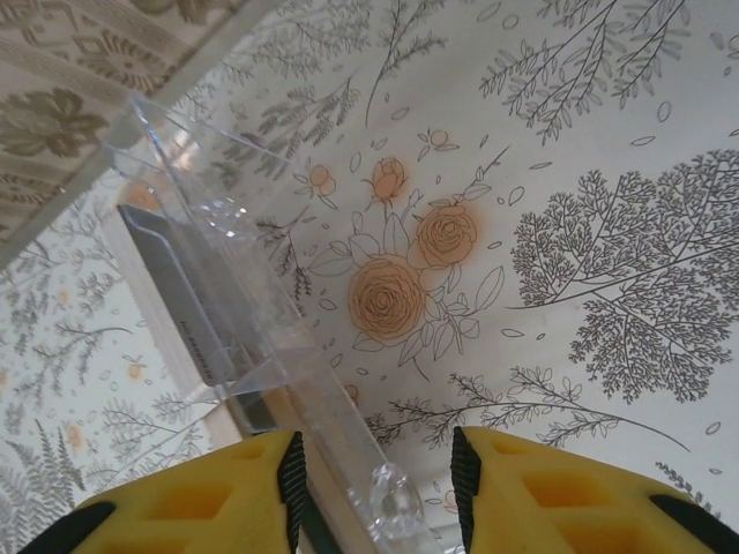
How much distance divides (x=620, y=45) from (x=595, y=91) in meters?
0.019

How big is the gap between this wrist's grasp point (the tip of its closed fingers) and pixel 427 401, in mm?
113

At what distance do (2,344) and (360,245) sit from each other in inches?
12.62

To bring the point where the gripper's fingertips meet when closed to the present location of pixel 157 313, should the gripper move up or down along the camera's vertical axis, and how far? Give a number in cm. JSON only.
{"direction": "up", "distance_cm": 2.2}

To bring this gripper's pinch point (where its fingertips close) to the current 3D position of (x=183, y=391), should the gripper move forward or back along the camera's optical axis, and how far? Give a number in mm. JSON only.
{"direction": "forward", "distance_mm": 65}

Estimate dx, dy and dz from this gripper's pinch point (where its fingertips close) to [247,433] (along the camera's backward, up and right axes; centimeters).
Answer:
(-3.1, -0.8, -3.6)

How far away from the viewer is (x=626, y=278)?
170 mm

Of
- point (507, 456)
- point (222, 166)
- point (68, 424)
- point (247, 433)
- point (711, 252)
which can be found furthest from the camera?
point (68, 424)

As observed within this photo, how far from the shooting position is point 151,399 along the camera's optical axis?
277mm

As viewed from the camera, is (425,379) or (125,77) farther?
(125,77)

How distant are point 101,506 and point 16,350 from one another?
364 mm

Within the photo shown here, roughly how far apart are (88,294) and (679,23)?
1.166 ft

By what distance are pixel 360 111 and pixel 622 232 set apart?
130 mm

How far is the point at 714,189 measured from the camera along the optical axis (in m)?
0.159

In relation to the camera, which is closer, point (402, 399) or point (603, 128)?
point (603, 128)

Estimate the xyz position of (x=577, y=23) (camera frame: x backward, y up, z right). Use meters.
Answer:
(-0.180, 0.102, 0.083)

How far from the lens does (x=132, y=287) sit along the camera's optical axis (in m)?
0.171

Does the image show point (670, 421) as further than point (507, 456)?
Yes

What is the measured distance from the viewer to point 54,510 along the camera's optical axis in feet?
1.033

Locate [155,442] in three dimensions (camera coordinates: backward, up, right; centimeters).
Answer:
(-27.4, -10.2, -13.3)

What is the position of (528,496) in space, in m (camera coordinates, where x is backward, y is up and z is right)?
(-0.064, -0.032, 0.022)

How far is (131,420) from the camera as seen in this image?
0.933ft

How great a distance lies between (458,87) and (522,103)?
30 millimetres

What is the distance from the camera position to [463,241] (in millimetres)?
197

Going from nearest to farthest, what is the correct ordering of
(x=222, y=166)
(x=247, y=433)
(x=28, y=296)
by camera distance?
(x=247, y=433) < (x=222, y=166) < (x=28, y=296)

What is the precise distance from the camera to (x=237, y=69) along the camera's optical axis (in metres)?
0.255

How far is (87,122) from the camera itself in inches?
11.97
